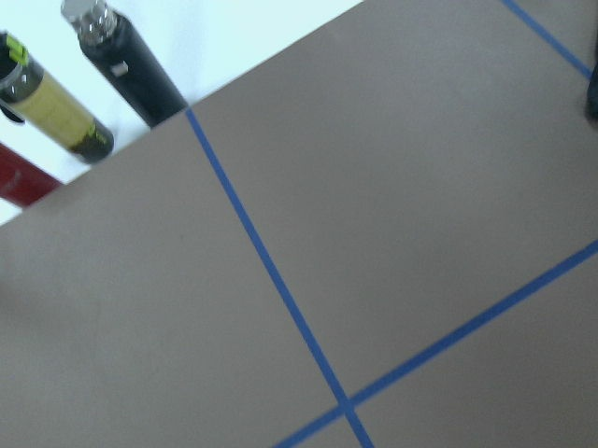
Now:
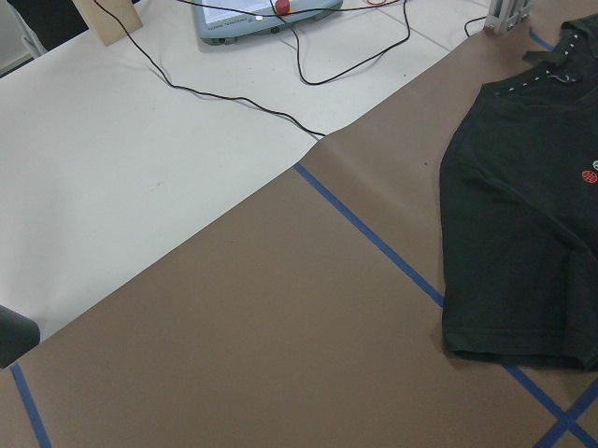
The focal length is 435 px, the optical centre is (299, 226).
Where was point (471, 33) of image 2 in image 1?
out of view
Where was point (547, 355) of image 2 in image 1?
out of view
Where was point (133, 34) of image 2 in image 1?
out of view
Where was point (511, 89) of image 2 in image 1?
out of view
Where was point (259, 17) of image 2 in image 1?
out of view
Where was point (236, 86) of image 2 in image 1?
out of view
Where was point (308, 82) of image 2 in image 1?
out of view
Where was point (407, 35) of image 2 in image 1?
out of view
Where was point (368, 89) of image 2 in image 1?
out of view
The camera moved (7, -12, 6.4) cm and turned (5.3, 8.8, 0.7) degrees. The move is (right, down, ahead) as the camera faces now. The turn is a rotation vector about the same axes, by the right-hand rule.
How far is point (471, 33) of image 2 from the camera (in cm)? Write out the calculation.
Same point in image 1: out of view, so can't triangulate
Depth by eye ≈ 80.4 cm
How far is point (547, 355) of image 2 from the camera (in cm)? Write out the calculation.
Same point in image 1: out of view, so can't triangulate
Depth by eye ≈ 41.2 cm
